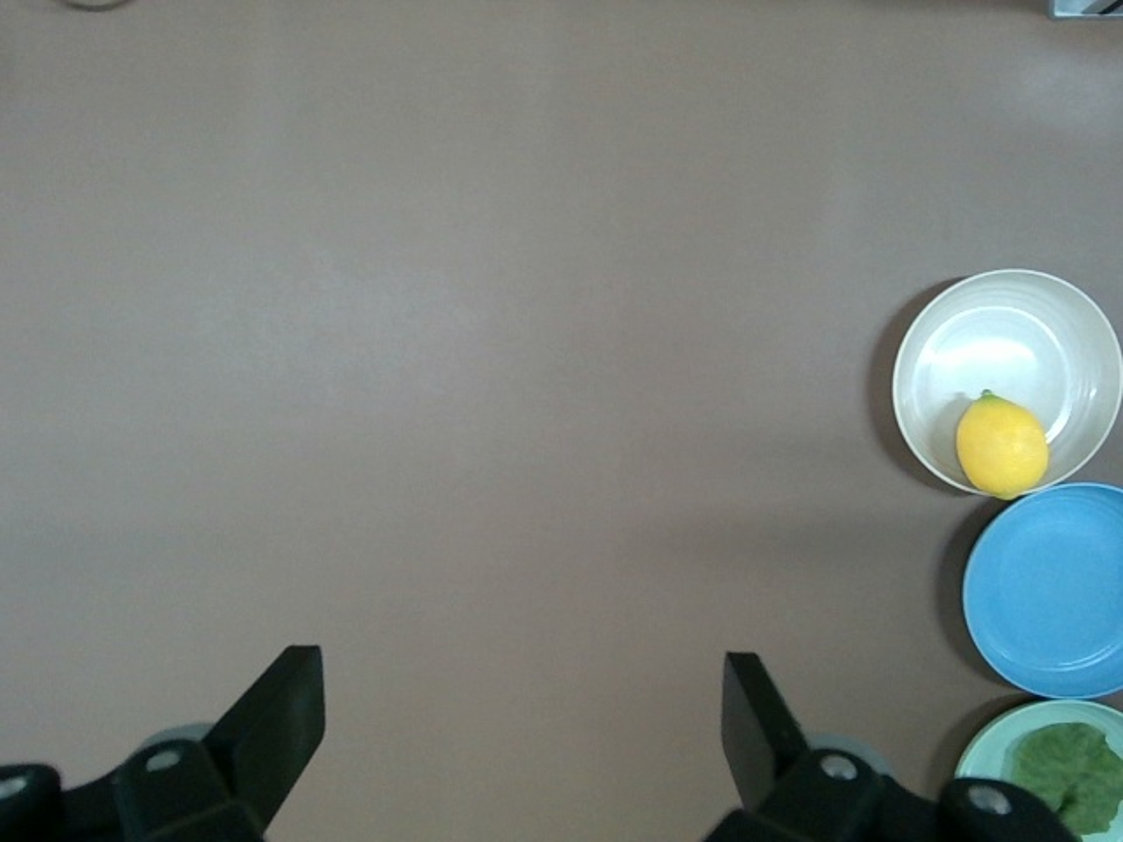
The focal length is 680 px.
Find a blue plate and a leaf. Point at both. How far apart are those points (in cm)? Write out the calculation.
Blue plate: pixel (1050, 590), depth ≈ 62.1 cm
Leaf: pixel (1067, 770), depth ≈ 62.7 cm
Difference in the image plane ≈ 17.0 cm
Depth difference = 62.7 − 62.1 = 0.6 cm
Total distance = √(difference in the image plane² + depth difference²) = √(17.0² + 0.6²) = 17.0 cm
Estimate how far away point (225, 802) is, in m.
0.098
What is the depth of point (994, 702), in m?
0.634
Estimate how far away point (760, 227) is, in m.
0.606
